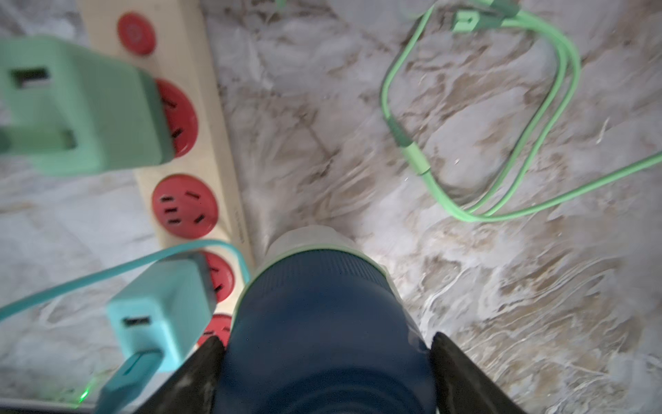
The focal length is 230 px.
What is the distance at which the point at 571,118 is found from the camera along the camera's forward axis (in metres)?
0.168

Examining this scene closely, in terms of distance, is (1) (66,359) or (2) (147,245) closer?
(2) (147,245)

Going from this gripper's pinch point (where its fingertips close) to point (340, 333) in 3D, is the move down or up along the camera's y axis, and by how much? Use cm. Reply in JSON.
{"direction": "up", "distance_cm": 1.7}

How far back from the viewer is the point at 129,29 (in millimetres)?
111

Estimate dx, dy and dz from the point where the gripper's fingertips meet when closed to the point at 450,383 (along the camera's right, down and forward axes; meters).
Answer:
(0.041, 0.002, -0.018)

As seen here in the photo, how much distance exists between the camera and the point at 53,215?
161mm

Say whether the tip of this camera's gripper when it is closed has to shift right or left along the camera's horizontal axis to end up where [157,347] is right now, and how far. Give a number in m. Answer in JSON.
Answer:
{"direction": "left", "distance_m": 0.079}

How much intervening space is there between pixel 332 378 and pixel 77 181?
202 millimetres

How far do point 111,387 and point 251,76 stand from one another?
0.521 feet

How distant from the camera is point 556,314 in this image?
222 millimetres

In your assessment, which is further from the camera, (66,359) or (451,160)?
(66,359)

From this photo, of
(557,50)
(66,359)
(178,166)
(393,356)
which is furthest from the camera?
(66,359)

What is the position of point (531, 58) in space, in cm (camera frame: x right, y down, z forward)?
(13.7, -9.8, 15.5)

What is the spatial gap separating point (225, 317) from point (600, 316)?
0.345 metres

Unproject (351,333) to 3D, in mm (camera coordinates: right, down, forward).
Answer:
(7, 33, 70)

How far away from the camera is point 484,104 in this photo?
161mm

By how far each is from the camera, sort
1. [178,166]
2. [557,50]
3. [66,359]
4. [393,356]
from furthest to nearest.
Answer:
[66,359] → [557,50] → [178,166] → [393,356]

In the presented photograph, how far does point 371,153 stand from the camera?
6.50 inches

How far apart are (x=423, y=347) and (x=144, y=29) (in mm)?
178

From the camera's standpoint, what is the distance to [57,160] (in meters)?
0.082

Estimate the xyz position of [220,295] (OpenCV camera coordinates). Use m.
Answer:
(-0.071, 0.050, 0.154)

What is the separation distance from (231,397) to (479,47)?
0.215 m

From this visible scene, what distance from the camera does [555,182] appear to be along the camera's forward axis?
7.18 inches

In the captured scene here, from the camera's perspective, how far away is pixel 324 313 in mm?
74

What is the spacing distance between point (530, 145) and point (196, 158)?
229 millimetres

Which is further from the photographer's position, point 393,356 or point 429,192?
point 429,192

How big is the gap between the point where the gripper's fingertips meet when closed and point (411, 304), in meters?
0.135
